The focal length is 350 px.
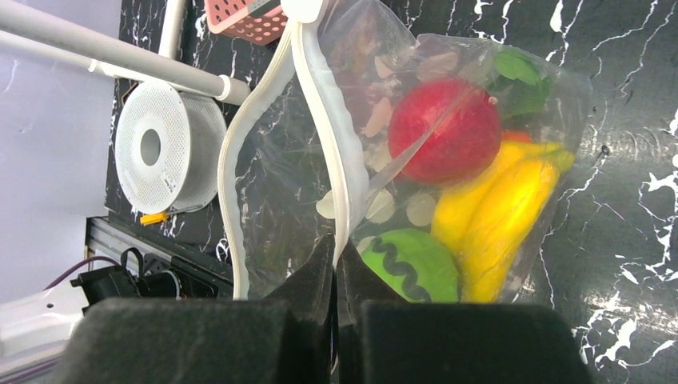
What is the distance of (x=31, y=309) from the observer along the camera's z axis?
407 mm

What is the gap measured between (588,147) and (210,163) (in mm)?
462

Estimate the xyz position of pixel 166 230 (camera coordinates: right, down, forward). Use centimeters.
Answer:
(-30.4, 6.0, 60.7)

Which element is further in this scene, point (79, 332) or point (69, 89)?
point (69, 89)

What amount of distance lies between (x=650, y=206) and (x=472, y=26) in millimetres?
218

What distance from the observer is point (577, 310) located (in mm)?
294

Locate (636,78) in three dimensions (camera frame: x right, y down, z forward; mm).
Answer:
(235, -92, 271)

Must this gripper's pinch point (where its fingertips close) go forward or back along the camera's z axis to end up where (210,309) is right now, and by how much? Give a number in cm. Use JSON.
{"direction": "back", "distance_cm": 11.5}

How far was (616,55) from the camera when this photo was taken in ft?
0.909

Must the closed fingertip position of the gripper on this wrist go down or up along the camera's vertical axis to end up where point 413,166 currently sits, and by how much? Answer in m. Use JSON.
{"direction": "up", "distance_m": 0.039}

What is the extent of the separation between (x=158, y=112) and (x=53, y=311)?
11.25 inches

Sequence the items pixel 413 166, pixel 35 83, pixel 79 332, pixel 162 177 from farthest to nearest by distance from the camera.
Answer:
pixel 35 83
pixel 162 177
pixel 413 166
pixel 79 332

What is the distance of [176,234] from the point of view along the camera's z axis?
59.2 centimetres

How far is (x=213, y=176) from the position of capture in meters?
0.531

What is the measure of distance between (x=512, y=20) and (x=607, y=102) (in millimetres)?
110

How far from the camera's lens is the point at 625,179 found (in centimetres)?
27.6

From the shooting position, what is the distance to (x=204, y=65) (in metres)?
0.546

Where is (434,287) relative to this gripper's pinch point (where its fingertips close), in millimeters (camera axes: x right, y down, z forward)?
(65, 42, 82)

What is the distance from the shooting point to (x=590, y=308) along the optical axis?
0.289 m

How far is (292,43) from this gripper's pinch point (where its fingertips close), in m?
0.081

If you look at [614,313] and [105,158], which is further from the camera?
[105,158]

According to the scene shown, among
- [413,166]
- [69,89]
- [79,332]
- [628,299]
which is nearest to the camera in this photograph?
[79,332]

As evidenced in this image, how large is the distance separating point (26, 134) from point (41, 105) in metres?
0.060

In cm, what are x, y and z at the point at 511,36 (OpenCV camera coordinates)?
(15.9, -14.7, 31.7)

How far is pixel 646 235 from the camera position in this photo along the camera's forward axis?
0.269 m

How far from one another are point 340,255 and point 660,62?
31.2 centimetres

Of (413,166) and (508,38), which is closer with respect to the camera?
(413,166)
